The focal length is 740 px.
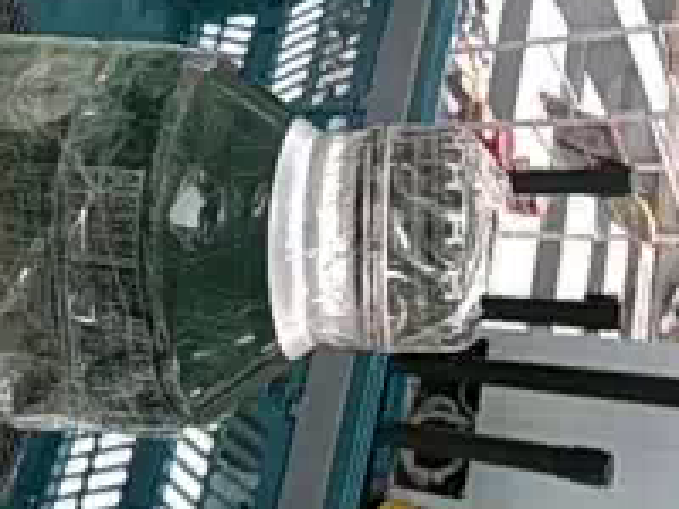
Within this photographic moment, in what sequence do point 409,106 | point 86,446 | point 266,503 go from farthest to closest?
point 86,446, point 409,106, point 266,503

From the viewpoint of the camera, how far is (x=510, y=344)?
2.175 metres

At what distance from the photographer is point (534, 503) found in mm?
2016

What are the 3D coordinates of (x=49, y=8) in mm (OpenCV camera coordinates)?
(-202, -172, 497)

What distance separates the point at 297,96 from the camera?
0.496 meters

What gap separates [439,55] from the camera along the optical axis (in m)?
0.457

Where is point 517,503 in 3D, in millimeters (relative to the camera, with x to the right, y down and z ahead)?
(479, 671, 2041)

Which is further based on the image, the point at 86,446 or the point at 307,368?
the point at 86,446

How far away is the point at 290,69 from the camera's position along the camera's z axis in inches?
20.09

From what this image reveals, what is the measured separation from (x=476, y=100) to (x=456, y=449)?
96.9 cm

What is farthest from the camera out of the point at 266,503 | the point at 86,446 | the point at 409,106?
the point at 86,446

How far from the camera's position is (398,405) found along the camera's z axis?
232.5 centimetres

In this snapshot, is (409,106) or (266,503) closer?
(266,503)

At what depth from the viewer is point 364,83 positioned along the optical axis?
0.465 metres

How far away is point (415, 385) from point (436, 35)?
6.460 feet

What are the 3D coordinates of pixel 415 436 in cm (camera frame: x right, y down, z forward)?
(17.2, 41.1, 170.7)

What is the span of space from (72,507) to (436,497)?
1.873 metres

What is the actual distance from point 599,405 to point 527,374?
82.3 centimetres

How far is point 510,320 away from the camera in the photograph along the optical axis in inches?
66.39

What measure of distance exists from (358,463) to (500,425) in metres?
1.864

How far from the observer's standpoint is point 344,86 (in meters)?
0.476

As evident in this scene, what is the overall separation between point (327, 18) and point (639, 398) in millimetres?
964
